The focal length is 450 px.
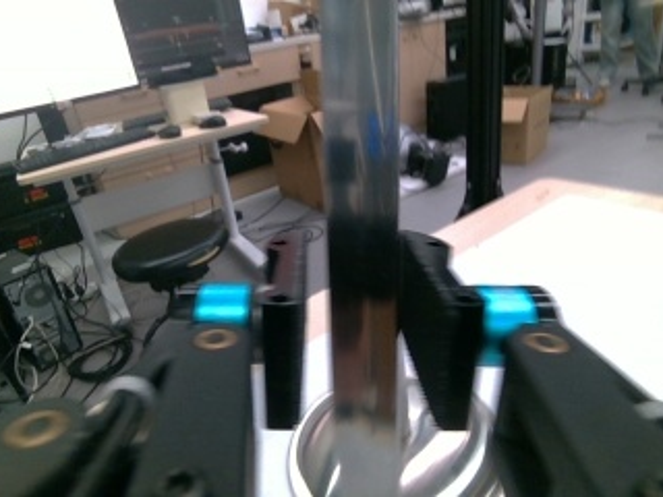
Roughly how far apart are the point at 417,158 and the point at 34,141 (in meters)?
1.878

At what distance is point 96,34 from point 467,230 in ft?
4.967

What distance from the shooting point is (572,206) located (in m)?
0.616

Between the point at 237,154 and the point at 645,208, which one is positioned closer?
the point at 645,208

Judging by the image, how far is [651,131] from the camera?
2868mm

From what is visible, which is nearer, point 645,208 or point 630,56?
point 645,208

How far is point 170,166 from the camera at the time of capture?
1.989 meters

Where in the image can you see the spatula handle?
[361,257]

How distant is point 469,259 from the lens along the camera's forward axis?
0.518 m

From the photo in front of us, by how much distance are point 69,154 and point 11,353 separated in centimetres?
65.5

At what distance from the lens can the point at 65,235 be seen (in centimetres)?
251.1

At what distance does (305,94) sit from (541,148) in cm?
146.9

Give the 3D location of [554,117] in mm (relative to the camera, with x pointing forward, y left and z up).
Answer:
(3488, -1693, 1003)

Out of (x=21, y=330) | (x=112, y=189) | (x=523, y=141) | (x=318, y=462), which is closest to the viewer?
(x=318, y=462)

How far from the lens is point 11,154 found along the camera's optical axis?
8.181 feet

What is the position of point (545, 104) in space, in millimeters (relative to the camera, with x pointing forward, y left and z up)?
(2689, -1258, 847)

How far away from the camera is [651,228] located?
532 mm

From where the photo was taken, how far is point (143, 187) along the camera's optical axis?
6.073 ft
